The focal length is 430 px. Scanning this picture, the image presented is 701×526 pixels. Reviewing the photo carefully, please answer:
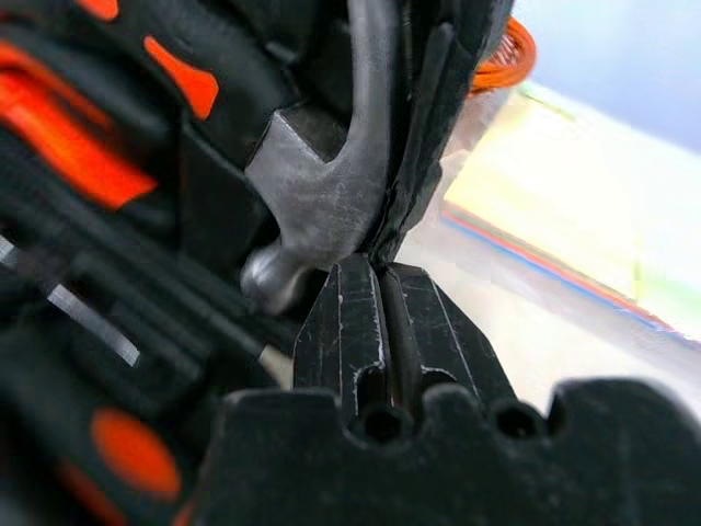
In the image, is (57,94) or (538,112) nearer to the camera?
(57,94)

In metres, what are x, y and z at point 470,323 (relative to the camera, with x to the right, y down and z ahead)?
(0.022, 0.011, 0.075)

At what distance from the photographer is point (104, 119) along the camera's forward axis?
0.139m

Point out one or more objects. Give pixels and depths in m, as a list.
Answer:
- hammer (328,191): 0.105 m

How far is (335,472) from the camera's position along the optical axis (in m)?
0.051

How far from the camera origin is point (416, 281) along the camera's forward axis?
88 millimetres

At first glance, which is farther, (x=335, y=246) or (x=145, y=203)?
(x=145, y=203)

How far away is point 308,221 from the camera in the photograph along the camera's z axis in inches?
4.61

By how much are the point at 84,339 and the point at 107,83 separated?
0.287ft

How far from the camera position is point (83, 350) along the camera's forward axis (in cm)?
14.8

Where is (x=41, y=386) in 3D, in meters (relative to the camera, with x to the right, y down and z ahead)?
(-0.095, 0.039, 0.134)

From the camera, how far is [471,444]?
5.4 centimetres

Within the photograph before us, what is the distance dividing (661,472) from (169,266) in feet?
0.523

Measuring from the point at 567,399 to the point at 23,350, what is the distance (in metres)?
0.155

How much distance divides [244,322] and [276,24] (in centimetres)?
10.0

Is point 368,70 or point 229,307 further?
point 229,307

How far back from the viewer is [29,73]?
15.0 centimetres

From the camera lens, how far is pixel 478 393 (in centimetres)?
6.3
